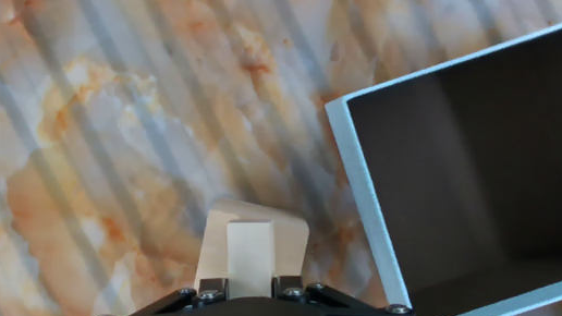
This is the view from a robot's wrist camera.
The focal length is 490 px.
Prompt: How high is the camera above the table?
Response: around 342 mm

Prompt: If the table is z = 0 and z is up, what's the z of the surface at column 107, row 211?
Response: around 0 mm

